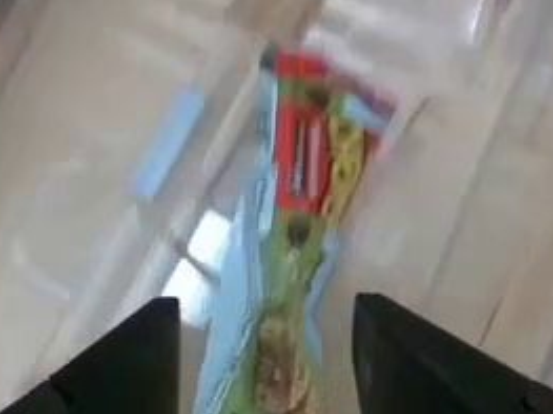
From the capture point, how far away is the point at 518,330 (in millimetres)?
204

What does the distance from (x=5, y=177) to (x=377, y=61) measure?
124 mm

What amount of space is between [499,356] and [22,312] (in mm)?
142

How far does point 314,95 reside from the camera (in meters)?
0.197

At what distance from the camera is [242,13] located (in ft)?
0.718

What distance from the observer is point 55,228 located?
20.8 cm

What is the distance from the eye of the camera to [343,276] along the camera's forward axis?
20.4cm

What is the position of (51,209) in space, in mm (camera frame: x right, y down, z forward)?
(-71, 1, 209)

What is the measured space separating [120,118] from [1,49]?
50 millimetres

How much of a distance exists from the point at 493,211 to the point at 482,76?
1.65 inches

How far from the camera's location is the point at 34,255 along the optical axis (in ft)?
0.677

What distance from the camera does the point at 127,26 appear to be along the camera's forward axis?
8.65 inches

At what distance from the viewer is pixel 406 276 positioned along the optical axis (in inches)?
8.10

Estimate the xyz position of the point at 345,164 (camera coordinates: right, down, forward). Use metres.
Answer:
(0.019, -0.012, 0.194)

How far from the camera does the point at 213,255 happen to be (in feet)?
0.671

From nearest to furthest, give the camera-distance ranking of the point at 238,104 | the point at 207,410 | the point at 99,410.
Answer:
the point at 99,410 < the point at 207,410 < the point at 238,104

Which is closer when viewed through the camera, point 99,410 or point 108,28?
point 99,410

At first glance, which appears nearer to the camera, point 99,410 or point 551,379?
point 99,410

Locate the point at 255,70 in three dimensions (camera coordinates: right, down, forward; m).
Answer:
(-0.007, -0.043, 0.215)

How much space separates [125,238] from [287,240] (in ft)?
0.172

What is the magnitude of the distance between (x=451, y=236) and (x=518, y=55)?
0.061 metres

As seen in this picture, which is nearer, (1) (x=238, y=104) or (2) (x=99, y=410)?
(2) (x=99, y=410)

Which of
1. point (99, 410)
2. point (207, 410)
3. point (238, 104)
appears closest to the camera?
point (99, 410)
